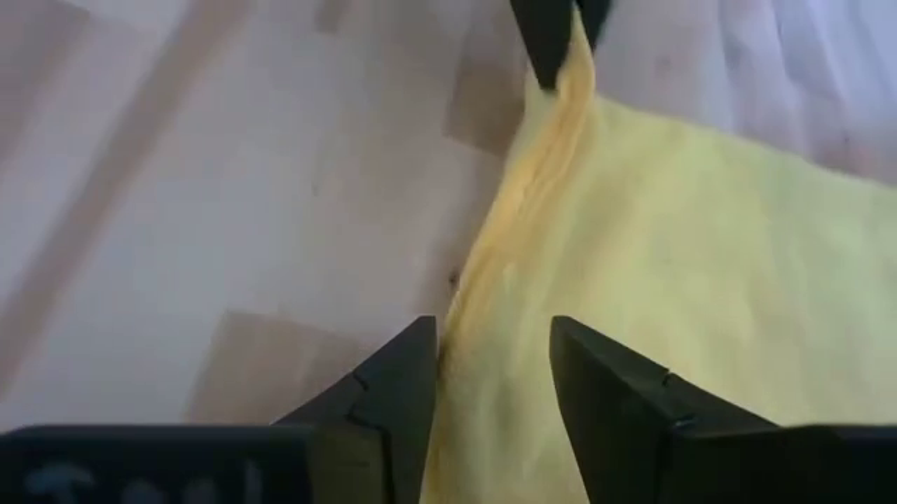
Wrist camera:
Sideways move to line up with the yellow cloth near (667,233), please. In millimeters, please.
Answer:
right: 69 millimeters
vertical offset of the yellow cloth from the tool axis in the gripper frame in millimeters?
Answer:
up: 5 millimeters
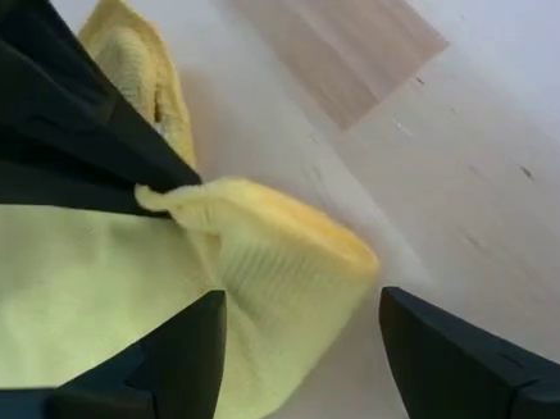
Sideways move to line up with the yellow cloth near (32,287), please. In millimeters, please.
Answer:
left: 96 millimeters
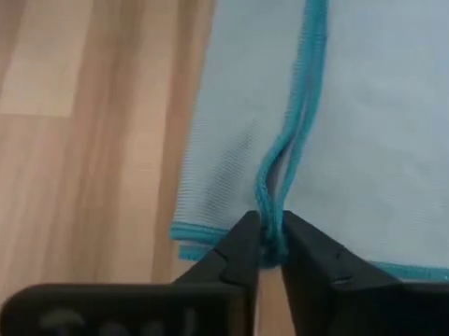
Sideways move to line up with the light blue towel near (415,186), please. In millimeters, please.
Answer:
right: 70 millimeters
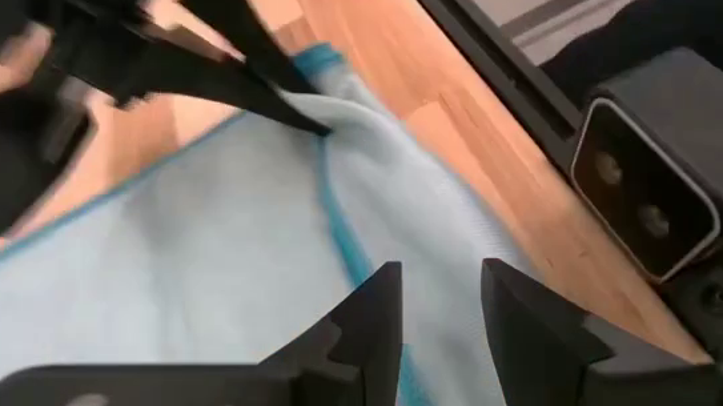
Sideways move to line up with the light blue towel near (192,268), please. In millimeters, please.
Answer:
left: 97 millimeters
